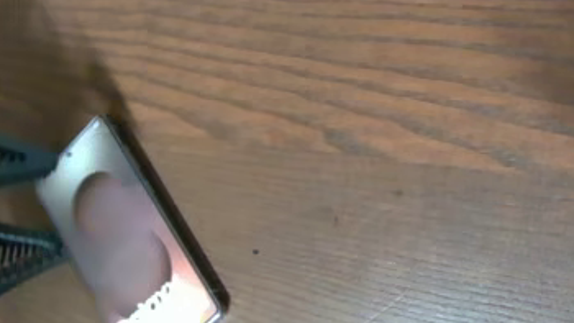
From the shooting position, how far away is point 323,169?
290 mm

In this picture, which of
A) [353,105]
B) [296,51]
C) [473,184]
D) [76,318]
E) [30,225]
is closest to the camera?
[473,184]

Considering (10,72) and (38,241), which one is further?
(10,72)

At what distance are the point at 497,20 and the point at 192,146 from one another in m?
0.19

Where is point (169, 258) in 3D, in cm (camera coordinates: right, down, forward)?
(-6.9, 5.8, 32.7)

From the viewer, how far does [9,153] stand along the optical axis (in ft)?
1.05

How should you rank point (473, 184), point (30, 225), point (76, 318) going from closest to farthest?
point (473, 184) < point (76, 318) < point (30, 225)

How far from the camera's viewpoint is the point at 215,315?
30.5cm

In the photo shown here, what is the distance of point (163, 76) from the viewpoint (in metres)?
0.36

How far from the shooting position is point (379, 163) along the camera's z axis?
273mm

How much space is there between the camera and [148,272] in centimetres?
33.6

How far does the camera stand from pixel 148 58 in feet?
1.22

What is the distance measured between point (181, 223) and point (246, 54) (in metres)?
0.11

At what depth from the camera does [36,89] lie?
0.43 meters

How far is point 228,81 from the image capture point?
0.33m

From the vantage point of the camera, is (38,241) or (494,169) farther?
(38,241)

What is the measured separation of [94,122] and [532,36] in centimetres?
27.8

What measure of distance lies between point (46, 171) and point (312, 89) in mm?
158

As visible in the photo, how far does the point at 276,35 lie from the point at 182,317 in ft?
0.57

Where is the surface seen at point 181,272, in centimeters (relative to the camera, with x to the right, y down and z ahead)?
(-6.1, 6.6, 32.1)

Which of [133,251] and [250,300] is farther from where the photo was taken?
[133,251]

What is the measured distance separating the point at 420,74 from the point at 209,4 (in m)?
0.15

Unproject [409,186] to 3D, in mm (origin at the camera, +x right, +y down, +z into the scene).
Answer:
(62, 12, 263)
